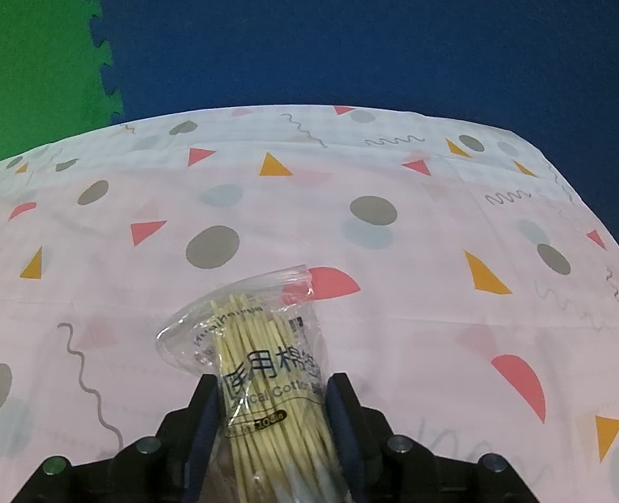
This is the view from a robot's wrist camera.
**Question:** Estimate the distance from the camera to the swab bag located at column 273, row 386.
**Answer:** 0.100 meters.

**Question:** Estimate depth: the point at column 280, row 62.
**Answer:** 0.331 meters.

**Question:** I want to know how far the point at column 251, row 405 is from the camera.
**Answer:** 0.096 meters.

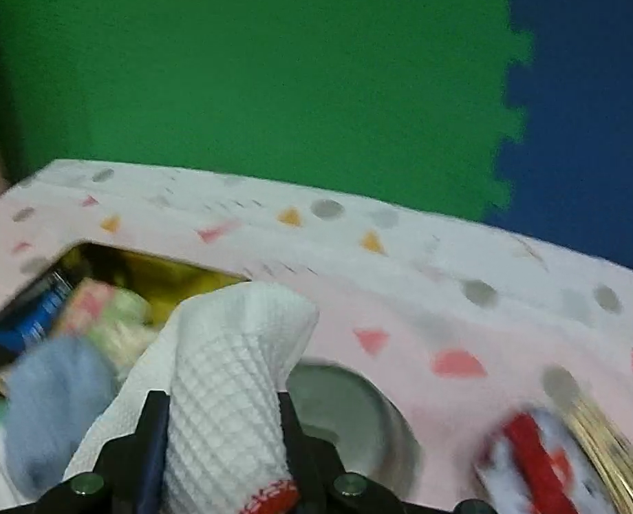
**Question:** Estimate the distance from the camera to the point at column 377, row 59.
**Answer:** 0.371 meters.

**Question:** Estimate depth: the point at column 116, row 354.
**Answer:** 0.243 meters.

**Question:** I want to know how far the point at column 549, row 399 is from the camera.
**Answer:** 0.253 meters.

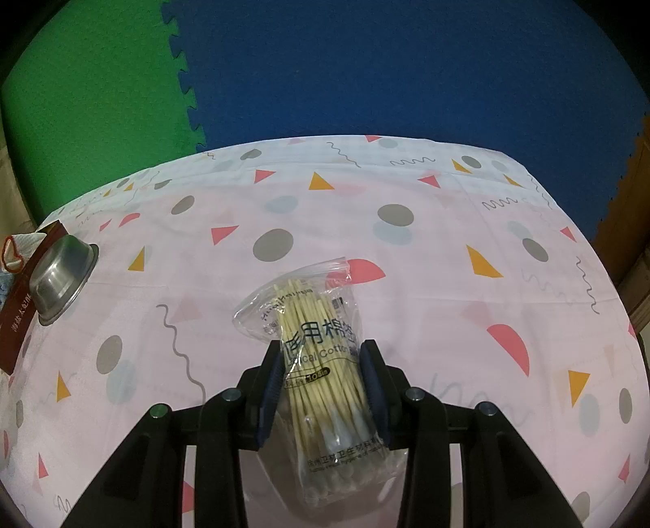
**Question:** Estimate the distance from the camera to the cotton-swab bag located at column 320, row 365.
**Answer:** 0.098 meters.

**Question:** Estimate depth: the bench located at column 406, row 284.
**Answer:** 0.151 meters.

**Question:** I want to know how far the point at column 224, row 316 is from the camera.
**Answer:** 0.145 meters.

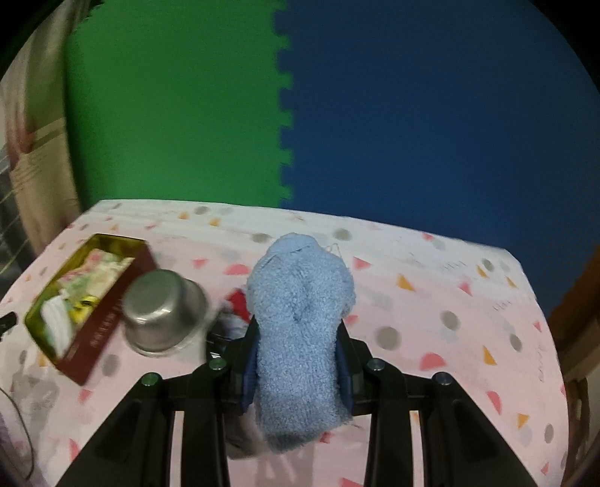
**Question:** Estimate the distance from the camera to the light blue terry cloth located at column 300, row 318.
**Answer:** 0.098 meters.

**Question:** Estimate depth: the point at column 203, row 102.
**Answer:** 0.350 meters.

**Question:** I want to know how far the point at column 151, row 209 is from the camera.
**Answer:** 0.467 meters.

